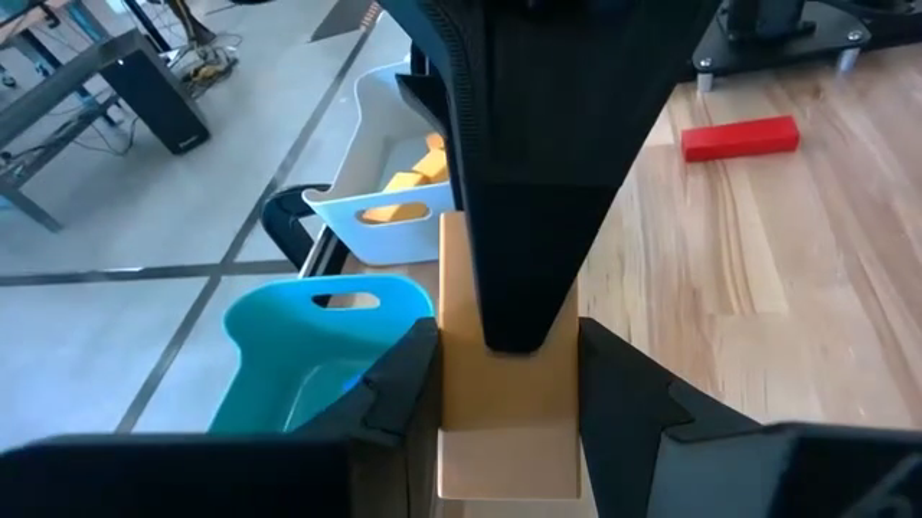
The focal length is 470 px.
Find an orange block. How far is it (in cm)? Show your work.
Pixel: (507, 433)
Edge pixels: (442, 356), (576, 356)
Apparent size = 576 - 442 = 134 px
Real size ≈ 2.7 cm
Distance = focal length * real size / apparent size = 470 * 2.7 / 134 = 9.5 cm
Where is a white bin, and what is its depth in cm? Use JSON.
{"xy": [378, 216], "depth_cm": 34.7}
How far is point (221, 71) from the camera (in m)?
3.358
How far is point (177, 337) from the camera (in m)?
1.681
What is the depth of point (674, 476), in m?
0.060
